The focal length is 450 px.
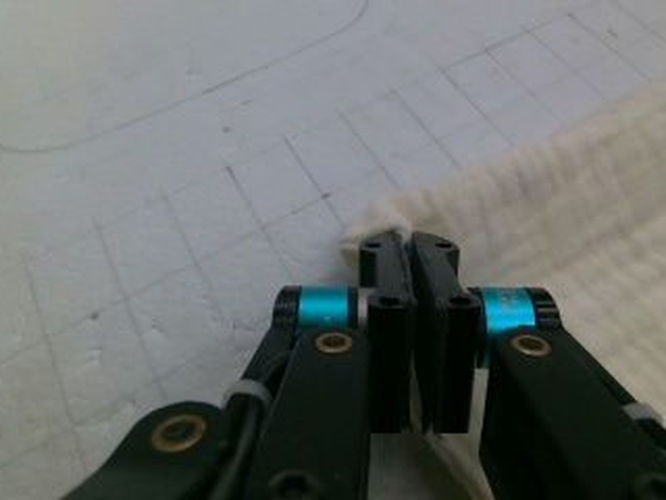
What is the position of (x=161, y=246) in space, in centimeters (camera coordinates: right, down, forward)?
(-4.6, -0.1, 12.6)

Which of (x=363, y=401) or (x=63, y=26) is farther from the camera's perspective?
(x=63, y=26)

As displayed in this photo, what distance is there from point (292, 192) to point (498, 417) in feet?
0.279

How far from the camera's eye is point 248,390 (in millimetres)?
66

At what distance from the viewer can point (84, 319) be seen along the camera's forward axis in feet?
0.385

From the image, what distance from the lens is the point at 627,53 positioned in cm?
15.4

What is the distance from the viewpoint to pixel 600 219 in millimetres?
125

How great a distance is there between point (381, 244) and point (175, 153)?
7.8 centimetres

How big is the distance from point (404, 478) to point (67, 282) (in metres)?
0.097

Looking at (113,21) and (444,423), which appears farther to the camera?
(113,21)

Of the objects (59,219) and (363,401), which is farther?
(59,219)

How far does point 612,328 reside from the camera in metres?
0.110

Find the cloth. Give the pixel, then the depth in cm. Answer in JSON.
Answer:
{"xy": [650, 238], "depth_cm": 12.1}

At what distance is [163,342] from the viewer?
114 millimetres

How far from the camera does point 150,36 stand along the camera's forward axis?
0.164 meters

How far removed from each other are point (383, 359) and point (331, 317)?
1.2cm

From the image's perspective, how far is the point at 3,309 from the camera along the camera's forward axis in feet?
0.392

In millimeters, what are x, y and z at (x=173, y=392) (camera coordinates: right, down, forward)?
(-37, 34, 108)
